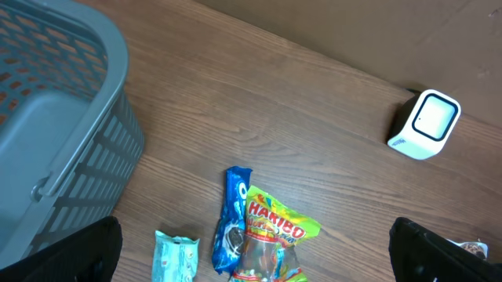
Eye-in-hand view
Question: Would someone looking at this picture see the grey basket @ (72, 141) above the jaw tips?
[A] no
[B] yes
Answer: [B]

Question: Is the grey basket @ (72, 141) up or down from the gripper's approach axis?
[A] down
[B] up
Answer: [A]

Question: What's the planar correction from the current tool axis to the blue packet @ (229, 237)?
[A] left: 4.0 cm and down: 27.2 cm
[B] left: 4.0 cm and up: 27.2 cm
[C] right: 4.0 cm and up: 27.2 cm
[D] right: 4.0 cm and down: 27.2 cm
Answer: [A]

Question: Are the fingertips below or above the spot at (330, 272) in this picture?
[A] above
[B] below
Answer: [A]

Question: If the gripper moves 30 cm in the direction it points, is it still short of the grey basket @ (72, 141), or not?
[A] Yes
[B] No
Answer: [B]

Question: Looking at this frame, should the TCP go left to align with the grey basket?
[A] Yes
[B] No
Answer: [A]

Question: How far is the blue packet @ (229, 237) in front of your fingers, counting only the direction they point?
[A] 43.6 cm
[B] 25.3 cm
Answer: [B]

